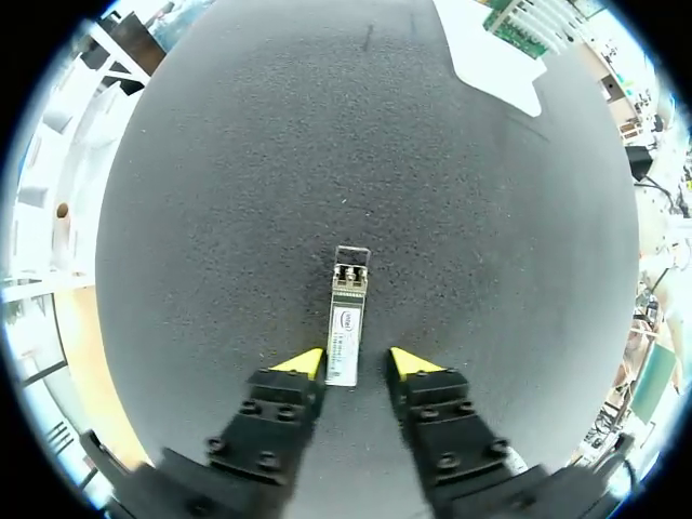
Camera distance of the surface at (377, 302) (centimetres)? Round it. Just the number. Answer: 10
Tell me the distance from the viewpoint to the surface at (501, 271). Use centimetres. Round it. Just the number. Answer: 11
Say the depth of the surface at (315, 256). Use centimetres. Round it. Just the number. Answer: 10
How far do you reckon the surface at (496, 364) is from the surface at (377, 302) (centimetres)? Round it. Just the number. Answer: 9
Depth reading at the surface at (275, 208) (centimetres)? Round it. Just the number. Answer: 10
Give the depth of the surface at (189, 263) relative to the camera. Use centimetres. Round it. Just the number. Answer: 9
